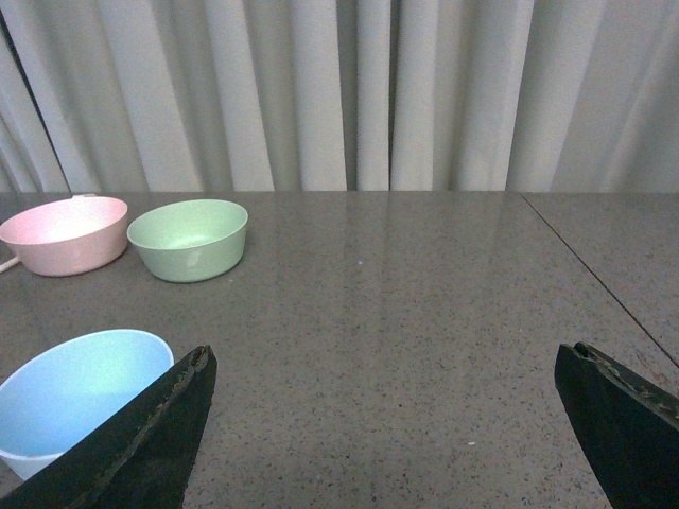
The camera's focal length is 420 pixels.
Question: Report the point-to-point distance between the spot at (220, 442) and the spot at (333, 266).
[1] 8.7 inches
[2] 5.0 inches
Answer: 1

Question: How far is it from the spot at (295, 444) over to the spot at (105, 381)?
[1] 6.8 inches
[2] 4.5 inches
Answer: 2

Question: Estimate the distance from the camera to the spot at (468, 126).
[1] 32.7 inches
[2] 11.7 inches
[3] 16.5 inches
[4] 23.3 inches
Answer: 4

